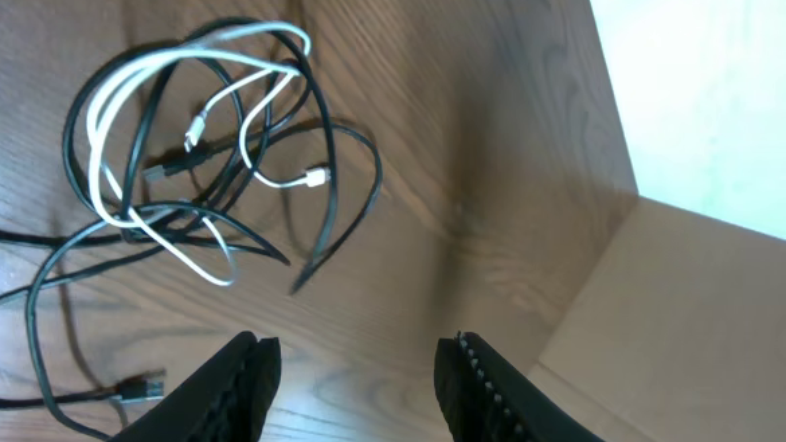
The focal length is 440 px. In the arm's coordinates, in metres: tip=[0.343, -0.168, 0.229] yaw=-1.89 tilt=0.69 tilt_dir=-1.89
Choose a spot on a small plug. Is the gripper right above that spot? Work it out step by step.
Small plug: pixel (143, 388)
Going straight down, the gripper lands at: (108, 128)
Gap right in the picture: about -0.020 m (measured parallel to the ground, though from here the point appears right of the landing spot)
Gap up in the picture: about -0.209 m
Picture right, in the arm's axes = (cos(yaw), sin(yaw)) = (cos(-1.89), sin(-1.89)) = (-0.314, -0.949)
Picture up, in the arm's axes = (-sin(yaw), cos(yaw)) = (0.949, -0.314)
Move = gap right * picture right + gap up * picture up = -0.020 * (-0.314, -0.949) + (-0.209) * (0.949, -0.314) = (-0.192, 0.085) m
Target = tip + move = (0.343, -0.168) + (-0.192, 0.085) = (0.151, -0.083) m
Length of the move = sqrt((-0.192)^2 + 0.085^2) = 0.210 m
Lined up (within 0.02 m)? 0.210 >= 0.02, so no
